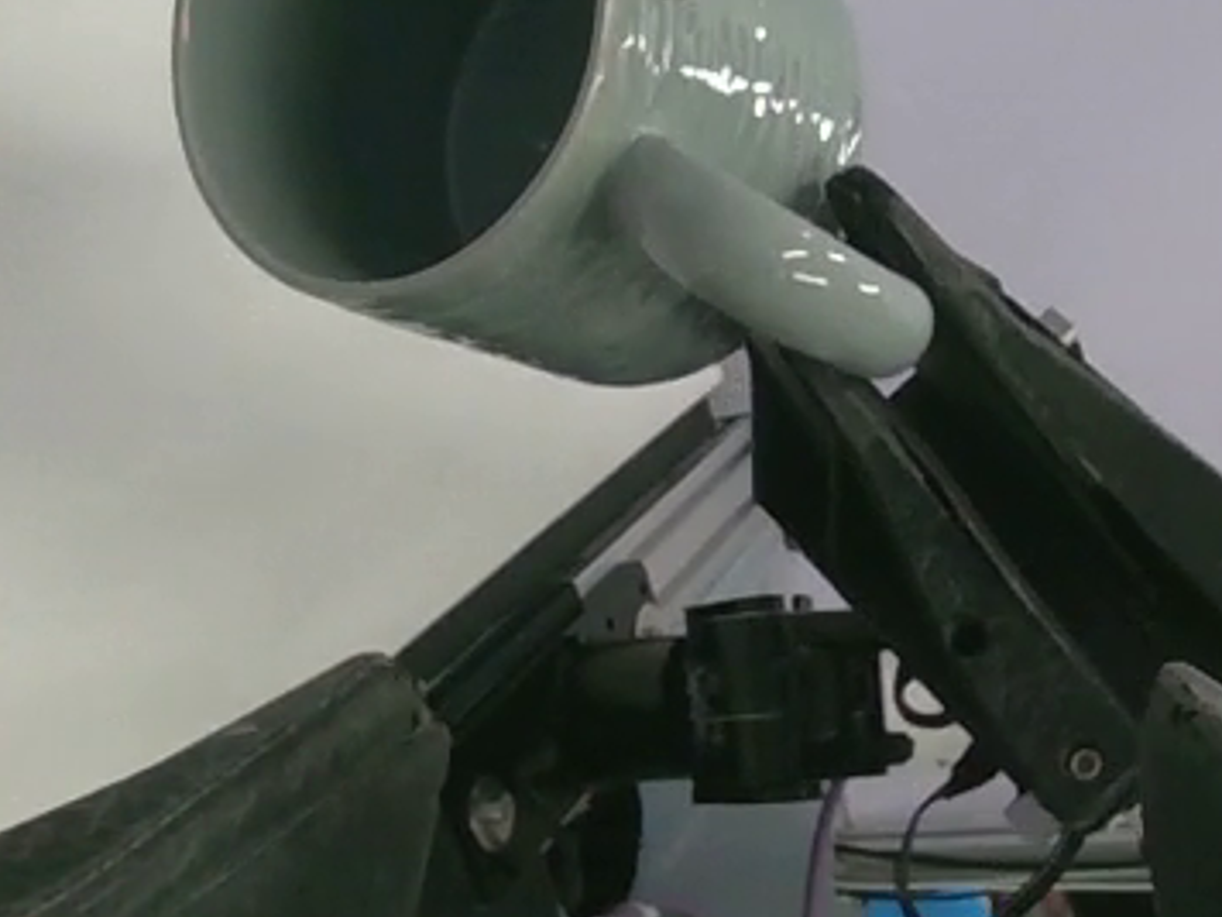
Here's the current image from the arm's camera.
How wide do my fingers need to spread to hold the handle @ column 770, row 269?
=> 0.7 inches
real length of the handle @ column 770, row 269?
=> 2.2 inches
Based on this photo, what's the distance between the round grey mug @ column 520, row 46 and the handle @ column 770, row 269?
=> 4.1 inches
